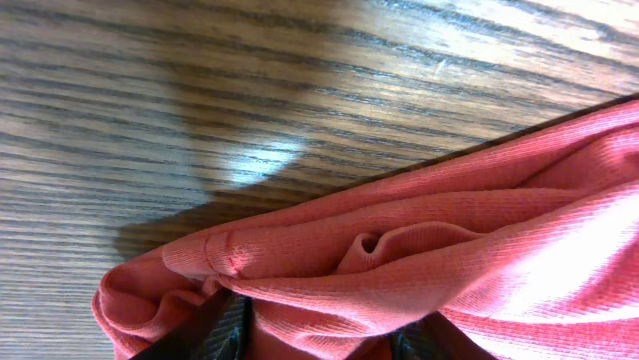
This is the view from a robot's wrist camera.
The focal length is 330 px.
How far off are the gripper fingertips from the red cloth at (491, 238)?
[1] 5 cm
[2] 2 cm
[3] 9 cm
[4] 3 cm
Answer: 1
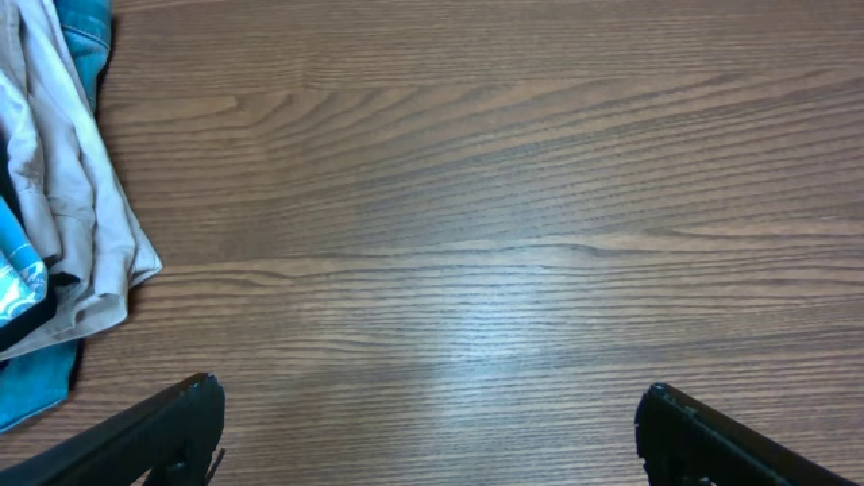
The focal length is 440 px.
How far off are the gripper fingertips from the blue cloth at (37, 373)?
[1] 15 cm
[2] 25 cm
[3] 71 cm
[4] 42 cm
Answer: 2
